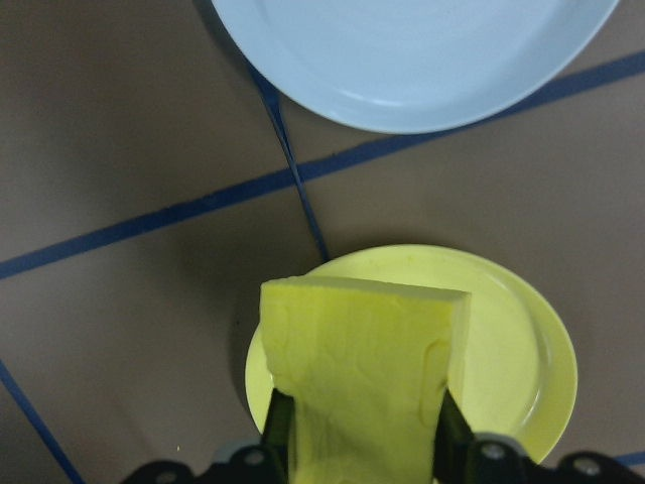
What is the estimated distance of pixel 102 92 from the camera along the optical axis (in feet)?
0.787

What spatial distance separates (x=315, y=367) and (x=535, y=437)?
217 mm

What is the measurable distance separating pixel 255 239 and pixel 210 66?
93 millimetres

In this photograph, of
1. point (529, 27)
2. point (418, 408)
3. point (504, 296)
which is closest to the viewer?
point (418, 408)

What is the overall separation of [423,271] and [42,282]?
0.233m

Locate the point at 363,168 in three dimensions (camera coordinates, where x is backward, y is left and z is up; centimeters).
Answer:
(-24.8, -2.0, 3.9)

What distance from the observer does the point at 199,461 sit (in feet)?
1.107

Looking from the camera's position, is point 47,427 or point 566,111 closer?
point 566,111

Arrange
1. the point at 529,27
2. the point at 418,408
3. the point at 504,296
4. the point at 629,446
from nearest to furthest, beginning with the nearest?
the point at 418,408 → the point at 529,27 → the point at 504,296 → the point at 629,446

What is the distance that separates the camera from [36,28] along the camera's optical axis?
0.756ft

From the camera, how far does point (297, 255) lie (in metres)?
0.267

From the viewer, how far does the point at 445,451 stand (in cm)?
13.2

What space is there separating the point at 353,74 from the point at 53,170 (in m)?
0.173

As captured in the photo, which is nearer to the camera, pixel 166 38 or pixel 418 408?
pixel 418 408

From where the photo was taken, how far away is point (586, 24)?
21.2cm

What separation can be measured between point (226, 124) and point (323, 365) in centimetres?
14.6

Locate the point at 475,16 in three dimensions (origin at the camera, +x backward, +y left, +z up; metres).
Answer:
(-0.221, -0.071, 0.107)

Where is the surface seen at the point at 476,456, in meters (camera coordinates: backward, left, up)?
(-0.112, -0.036, -0.052)

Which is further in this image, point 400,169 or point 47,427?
point 47,427

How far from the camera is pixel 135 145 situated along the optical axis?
0.817ft

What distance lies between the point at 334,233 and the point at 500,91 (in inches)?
4.42

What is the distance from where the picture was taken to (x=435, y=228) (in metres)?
0.259

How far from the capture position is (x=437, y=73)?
0.231m
